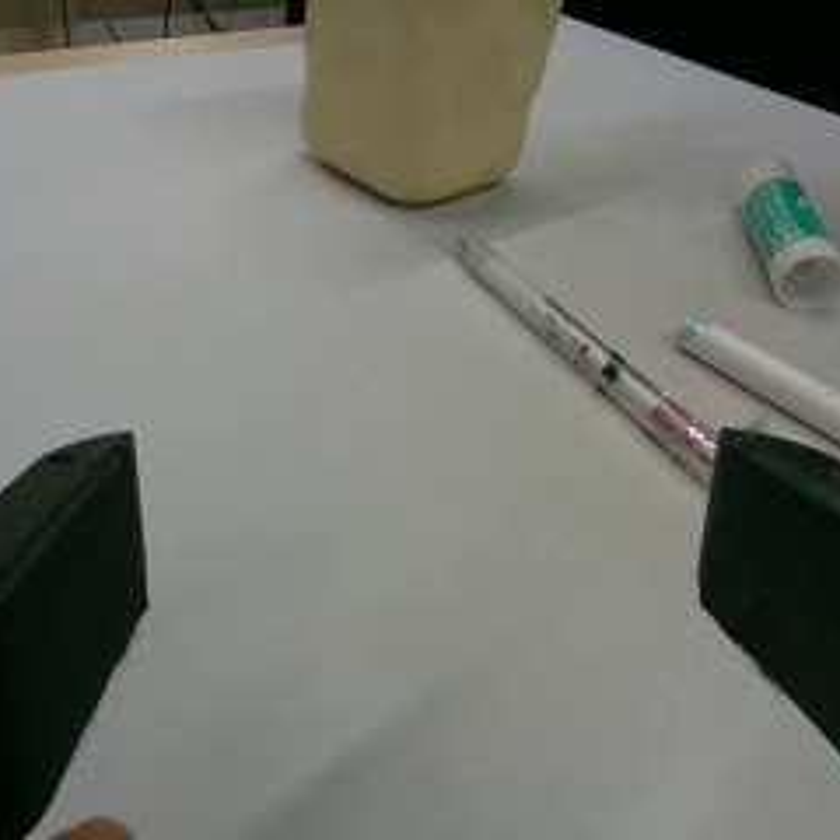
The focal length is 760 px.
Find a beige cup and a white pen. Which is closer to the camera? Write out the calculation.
Beige cup: at (421, 64), depth ≈ 28.0 cm
White pen: at (687, 435), depth ≈ 22.2 cm
Compare the depths: 22.2 < 28.0
Answer: white pen
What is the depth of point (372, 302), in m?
0.270
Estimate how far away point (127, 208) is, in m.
0.302
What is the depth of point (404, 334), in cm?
25.7
